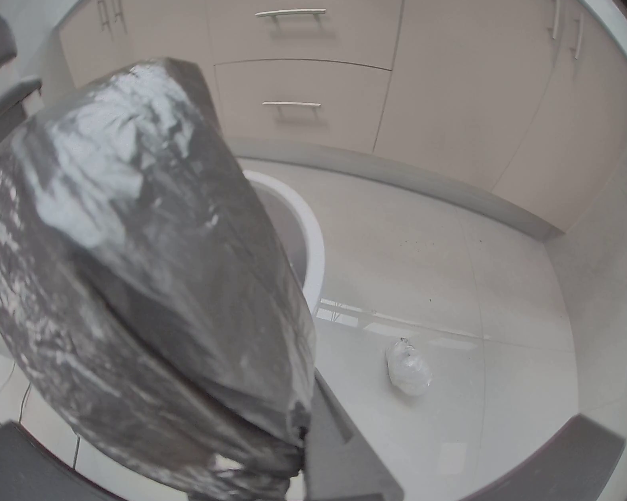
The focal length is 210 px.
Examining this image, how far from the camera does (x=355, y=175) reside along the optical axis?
0.667 metres

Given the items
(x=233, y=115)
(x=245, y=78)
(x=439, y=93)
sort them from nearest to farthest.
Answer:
1. (x=439, y=93)
2. (x=245, y=78)
3. (x=233, y=115)

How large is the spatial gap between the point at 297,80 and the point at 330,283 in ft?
1.608

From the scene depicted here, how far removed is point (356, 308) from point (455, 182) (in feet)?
1.600

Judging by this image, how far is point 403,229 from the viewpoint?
53.2 centimetres

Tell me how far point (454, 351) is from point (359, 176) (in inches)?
22.11

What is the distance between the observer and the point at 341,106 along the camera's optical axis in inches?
17.93

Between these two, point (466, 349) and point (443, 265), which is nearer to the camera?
point (466, 349)

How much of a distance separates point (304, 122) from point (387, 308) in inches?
19.87

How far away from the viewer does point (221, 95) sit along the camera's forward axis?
0.471 m

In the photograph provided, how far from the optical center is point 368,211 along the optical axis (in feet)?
1.844

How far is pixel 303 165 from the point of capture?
0.682 meters

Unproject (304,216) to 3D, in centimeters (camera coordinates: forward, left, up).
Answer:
(17.4, 0.8, 2.9)

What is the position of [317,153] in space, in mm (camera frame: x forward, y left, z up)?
(611, -16, 302)

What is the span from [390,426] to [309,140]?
26.67 inches

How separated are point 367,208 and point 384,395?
1.479 ft

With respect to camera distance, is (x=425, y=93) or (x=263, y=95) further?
(x=263, y=95)

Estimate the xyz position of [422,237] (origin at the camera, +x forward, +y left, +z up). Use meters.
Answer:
(0.523, -0.291, 0.036)

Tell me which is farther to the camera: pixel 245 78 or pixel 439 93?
pixel 245 78

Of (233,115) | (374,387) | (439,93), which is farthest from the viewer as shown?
(233,115)

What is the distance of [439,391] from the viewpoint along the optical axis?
0.982ft

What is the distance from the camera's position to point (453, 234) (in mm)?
546

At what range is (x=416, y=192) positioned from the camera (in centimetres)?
64.8
